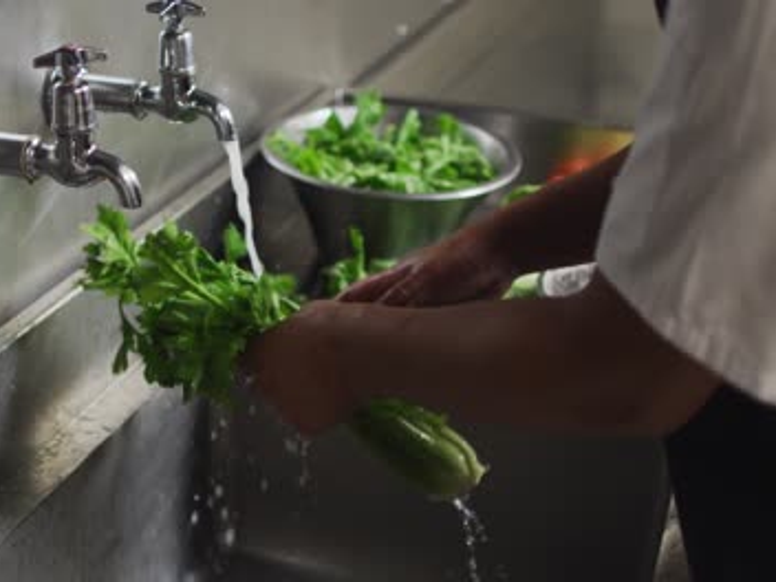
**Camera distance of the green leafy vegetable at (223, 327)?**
1.619 metres

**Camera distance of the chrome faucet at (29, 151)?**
1.591 metres

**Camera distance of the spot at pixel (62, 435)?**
1.755 metres

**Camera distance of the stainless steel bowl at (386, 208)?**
2.010 metres

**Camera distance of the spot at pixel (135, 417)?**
1.786 metres

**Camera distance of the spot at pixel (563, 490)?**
1.804 metres

